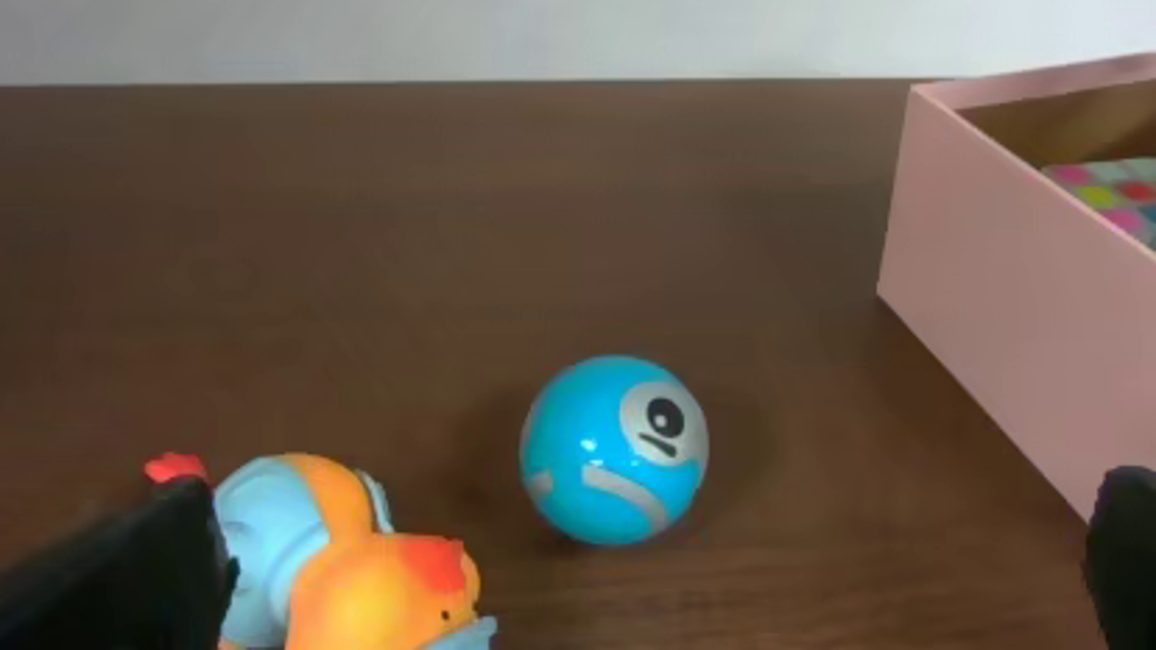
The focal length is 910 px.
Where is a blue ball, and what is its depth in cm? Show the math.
Pixel: (618, 425)
Edge pixels: (520, 451), (707, 451)
Span in the image = 707 - 520 = 187 px
Physical span: about 5.6 cm
Distance from the camera = focal length * physical span / span in the image = 910 * 5.6 / 187 = 27.3 cm
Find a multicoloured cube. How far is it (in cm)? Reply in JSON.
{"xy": [1132, 188], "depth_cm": 37.7}
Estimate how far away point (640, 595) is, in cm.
27.6
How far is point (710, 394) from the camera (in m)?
0.35
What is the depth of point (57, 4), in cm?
57.4
